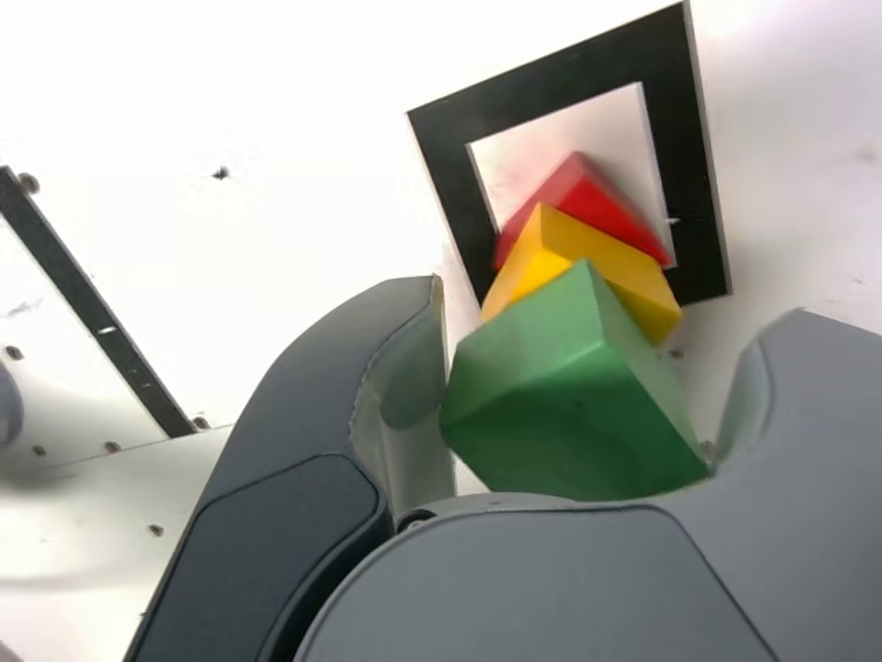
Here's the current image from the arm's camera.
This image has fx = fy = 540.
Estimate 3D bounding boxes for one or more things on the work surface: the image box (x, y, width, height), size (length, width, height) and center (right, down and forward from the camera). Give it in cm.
red cube: [495, 153, 176, 116]; [5.2, 3.1, 4.1]; [4.5, -4.3, 18.3] cm

